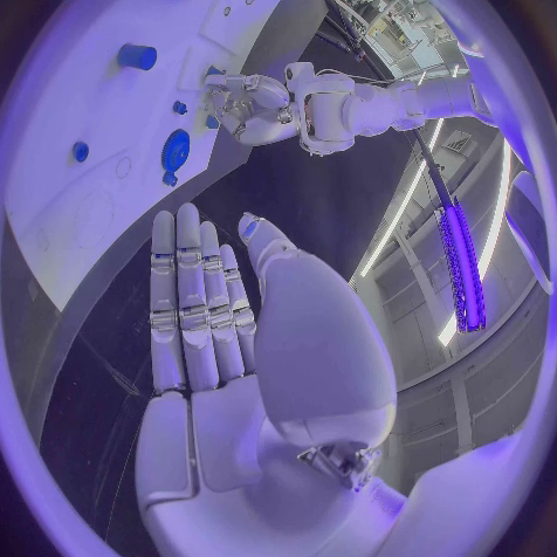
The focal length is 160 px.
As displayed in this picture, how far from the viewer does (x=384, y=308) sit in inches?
97.41

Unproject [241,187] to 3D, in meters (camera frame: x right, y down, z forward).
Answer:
(-0.226, -0.452, 0.902)

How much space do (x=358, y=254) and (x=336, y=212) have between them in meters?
0.346

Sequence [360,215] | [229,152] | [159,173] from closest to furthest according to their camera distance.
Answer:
[159,173]
[229,152]
[360,215]

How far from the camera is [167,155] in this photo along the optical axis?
170 mm

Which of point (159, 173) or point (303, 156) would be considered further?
point (303, 156)

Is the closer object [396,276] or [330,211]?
[330,211]

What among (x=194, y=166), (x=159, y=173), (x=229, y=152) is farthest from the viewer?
(x=229, y=152)

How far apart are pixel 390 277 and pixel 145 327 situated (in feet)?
10.837

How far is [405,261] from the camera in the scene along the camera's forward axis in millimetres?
2289

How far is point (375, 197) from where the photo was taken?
1014mm

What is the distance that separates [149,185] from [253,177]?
2.656 ft

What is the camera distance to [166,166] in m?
0.181

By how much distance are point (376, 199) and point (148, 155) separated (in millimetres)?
1322

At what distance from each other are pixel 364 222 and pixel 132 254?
1298 mm

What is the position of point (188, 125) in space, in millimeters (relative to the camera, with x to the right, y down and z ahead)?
(-146, -203, 187)

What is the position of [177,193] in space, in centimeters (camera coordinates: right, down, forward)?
(-21.3, -14.4, 27.2)

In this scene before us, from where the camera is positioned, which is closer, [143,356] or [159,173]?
[159,173]

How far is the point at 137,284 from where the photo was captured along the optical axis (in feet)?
1.726

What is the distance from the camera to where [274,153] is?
2.775 ft

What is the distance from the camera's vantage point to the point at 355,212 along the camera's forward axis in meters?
1.040

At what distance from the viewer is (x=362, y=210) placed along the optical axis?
103.7 centimetres

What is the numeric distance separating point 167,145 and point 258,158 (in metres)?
0.797
